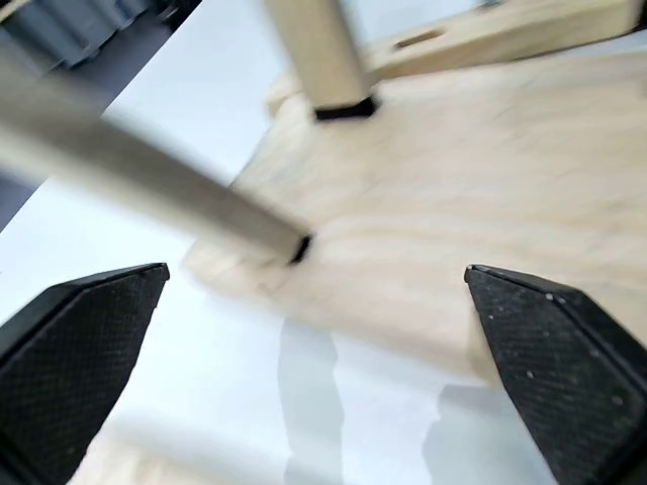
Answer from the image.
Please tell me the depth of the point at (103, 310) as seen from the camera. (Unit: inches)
2.8 inches
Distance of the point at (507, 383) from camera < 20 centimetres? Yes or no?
yes
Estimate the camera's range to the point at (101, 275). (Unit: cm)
7.6 centimetres
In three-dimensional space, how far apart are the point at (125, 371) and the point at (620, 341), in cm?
10.8 centimetres
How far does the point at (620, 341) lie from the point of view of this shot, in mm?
55 millimetres
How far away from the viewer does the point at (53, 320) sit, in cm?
5.7 centimetres
